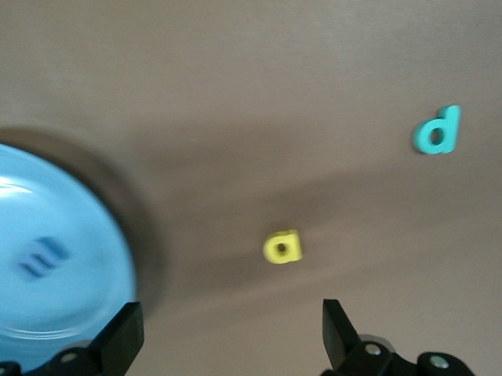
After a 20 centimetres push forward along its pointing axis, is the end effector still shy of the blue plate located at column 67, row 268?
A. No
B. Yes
A
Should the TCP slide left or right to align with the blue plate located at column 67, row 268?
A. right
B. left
B
